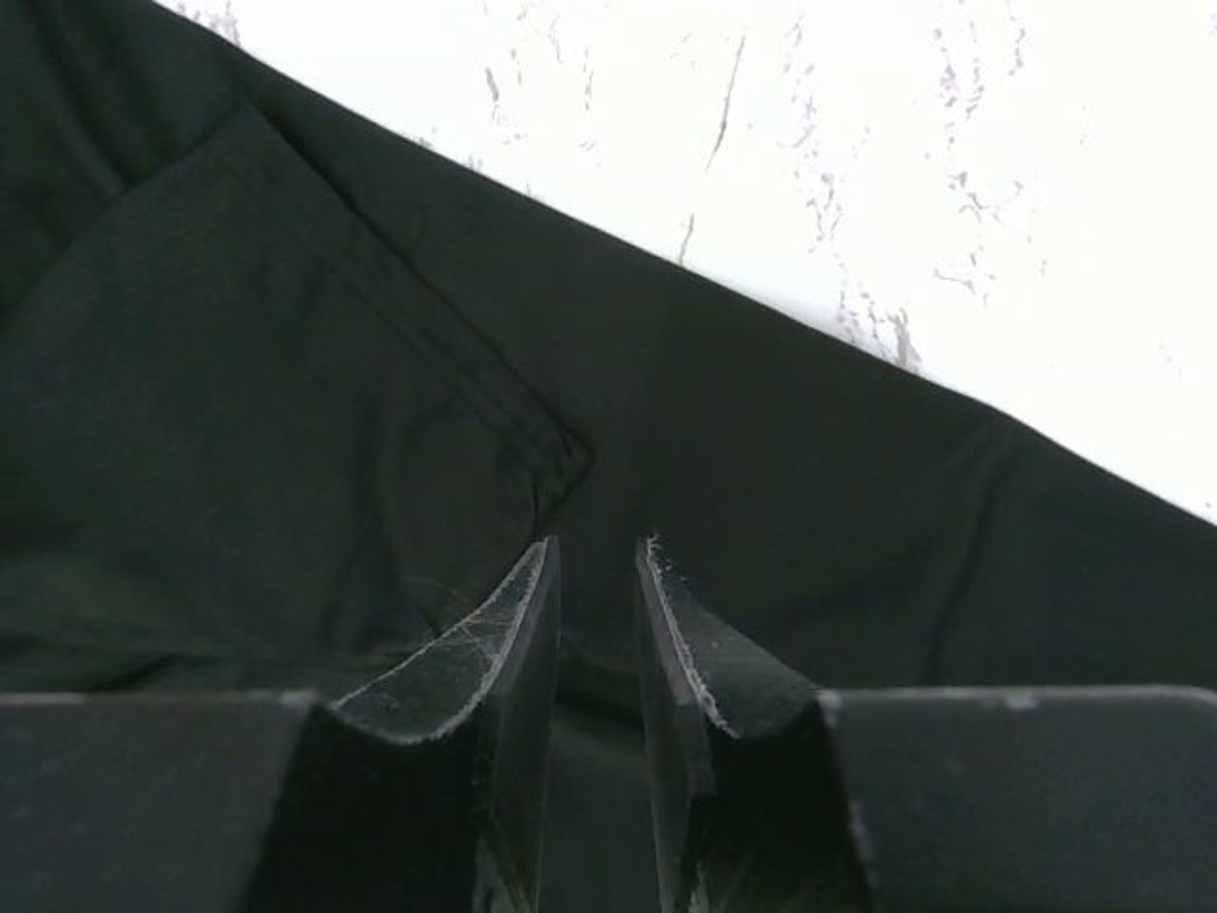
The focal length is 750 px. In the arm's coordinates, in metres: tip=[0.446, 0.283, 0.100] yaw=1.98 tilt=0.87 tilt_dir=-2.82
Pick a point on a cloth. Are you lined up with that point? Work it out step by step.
Cloth: at (314, 369)
Where the gripper would land if lowered straight down: (570, 527)
Gap right in the picture ≈ -0.074 m
Gap up in the picture ≈ 0.046 m
Picture right, in the arm's axes = (cos(yaw), sin(yaw)) = (cos(1.98), sin(1.98)) = (-0.398, 0.917)
Picture up, in the arm's axes = (-sin(yaw), cos(yaw)) = (-0.917, -0.398)
Move = gap right × picture right + gap up × picture up = -0.074 × (-0.398, 0.917) + 0.046 × (-0.917, -0.398) = (-0.013, -0.086) m
Target = tip + move = (0.446, 0.283) + (-0.013, -0.086) = (0.433, 0.197) m
Length of the move = √((-0.013)² + (-0.086)²) = 0.087 m
Lined up (within 0.02 m)? 0.087 ≥ 0.02, so no
